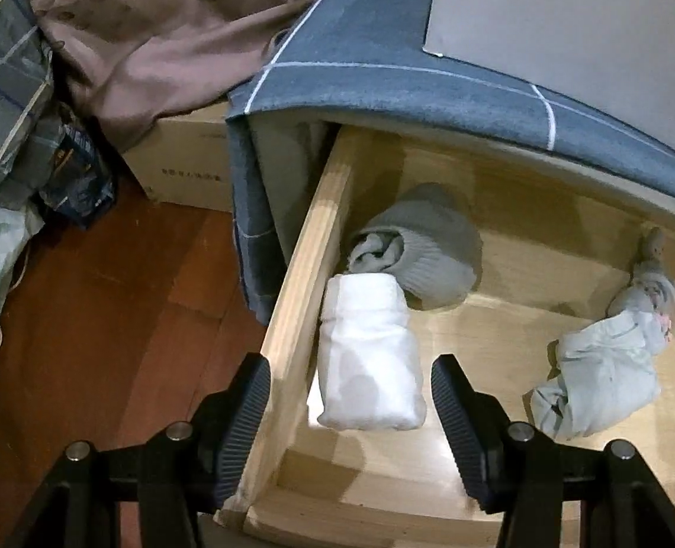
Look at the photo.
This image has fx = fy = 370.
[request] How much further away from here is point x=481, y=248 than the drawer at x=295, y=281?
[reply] approx. 8.8 cm
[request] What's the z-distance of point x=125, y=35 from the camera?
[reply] approx. 44.3 cm
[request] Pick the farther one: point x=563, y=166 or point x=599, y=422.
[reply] point x=599, y=422
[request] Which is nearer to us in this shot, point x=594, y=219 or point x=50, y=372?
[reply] point x=594, y=219
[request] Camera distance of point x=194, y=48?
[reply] approx. 43.7 cm
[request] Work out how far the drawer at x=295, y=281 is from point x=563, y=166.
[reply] approx. 13.2 cm
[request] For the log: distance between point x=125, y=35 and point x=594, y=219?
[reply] approx. 72.0 cm
